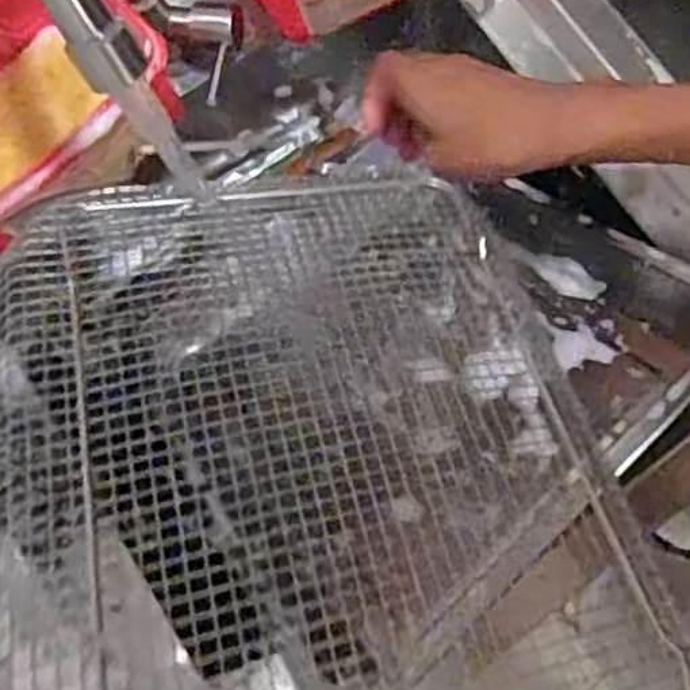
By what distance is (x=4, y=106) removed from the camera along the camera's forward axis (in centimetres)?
52.7

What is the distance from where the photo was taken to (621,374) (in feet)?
1.717

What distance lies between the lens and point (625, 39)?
53.0 cm

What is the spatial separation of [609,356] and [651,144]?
0.180 metres

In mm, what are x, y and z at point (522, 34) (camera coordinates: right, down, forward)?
(117, -204, 550)

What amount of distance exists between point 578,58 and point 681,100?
177 mm

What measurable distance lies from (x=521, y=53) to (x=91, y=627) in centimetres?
42.4

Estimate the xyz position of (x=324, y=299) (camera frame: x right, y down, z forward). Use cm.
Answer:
(-1.2, -3.2, 60.3)

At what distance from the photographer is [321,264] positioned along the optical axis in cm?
60.6

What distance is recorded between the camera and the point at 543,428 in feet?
1.730

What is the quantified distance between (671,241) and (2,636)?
39.8cm

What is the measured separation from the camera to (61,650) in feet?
0.943

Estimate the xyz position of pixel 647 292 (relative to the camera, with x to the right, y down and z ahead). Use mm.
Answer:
(185, -31, 524)

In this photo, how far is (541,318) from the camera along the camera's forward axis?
1.901 ft

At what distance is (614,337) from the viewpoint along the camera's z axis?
21.28 inches

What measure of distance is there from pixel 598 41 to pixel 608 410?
23.6 centimetres

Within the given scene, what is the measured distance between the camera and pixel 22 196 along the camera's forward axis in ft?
1.568
